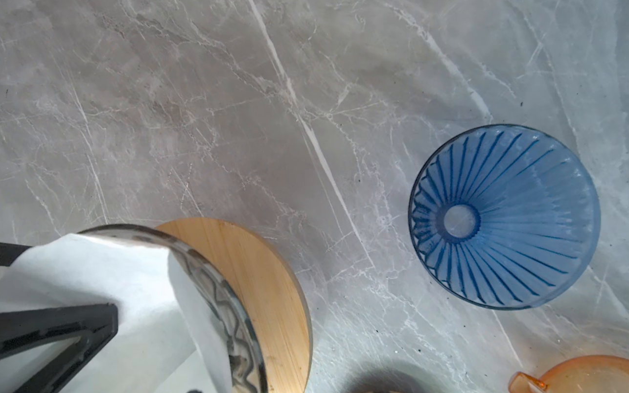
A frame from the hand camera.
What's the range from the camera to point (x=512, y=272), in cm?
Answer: 20.4
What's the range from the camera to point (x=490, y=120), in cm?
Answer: 27.0
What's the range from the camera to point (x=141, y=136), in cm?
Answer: 31.4
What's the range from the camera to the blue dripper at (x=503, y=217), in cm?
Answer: 23.3
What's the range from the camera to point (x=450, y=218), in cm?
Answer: 26.1
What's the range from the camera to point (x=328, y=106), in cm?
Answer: 29.0
